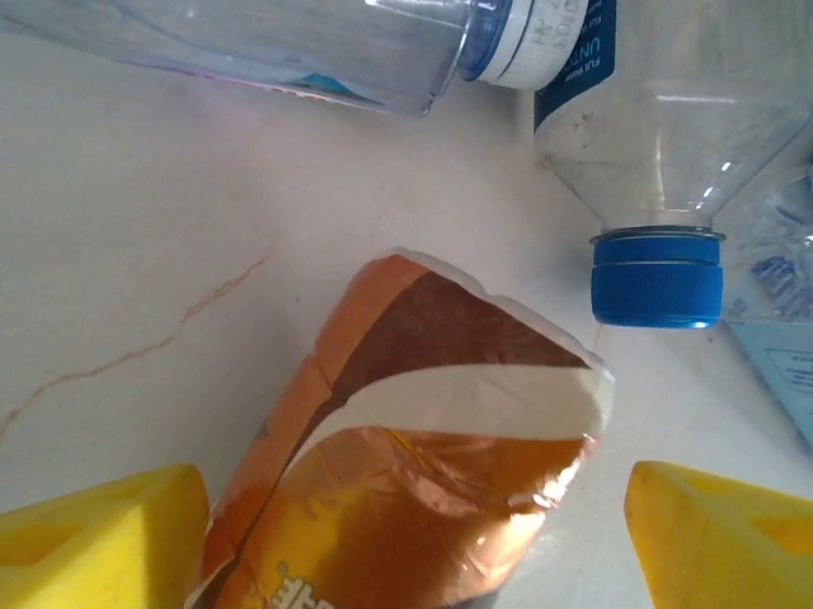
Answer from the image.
> how far the crumpled orange-and-white bottle @ x=432, y=433 from gripper fingers
20 mm
> The blue-capped bottle @ x=673, y=141 closer than 200 mm to the fingertips?
a. No
b. Yes
b
